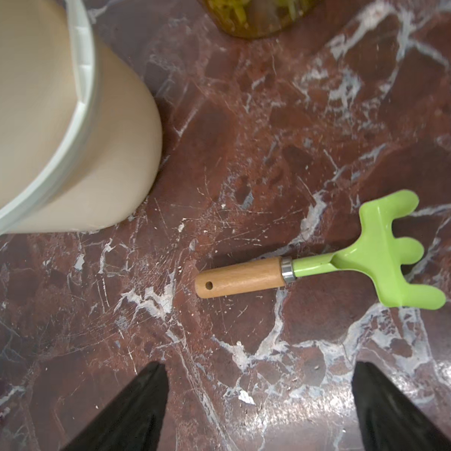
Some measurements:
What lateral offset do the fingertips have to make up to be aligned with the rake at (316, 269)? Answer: Right by 4.3 centimetres
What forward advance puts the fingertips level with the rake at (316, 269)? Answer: 9.9 centimetres
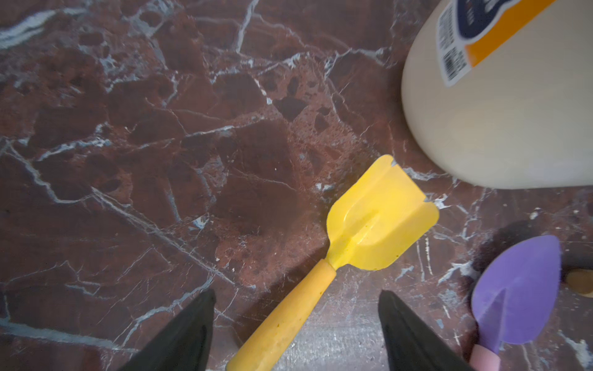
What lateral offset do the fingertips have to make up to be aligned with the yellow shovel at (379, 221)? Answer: Right by 7.6 centimetres
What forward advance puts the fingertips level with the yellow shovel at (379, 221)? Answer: 9.1 centimetres
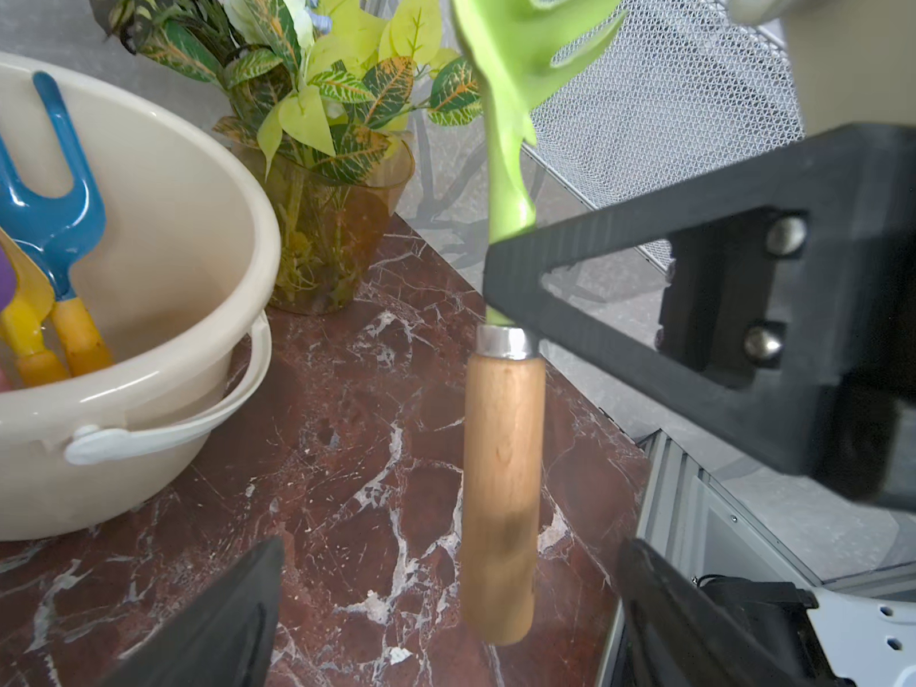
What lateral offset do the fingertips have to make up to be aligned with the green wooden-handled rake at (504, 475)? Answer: Right by 1.5 centimetres
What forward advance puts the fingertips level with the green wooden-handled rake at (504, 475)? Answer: 1.4 centimetres
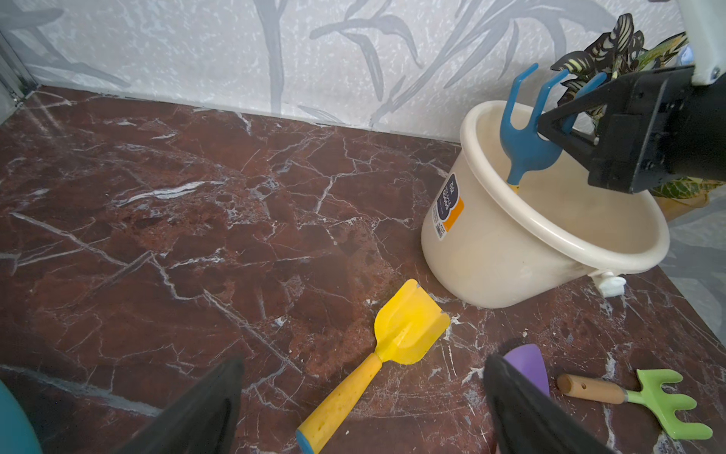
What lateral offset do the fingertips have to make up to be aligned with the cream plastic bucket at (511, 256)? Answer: Right by 14.6 centimetres
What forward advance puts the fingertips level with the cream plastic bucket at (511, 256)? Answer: 14.5 centimetres
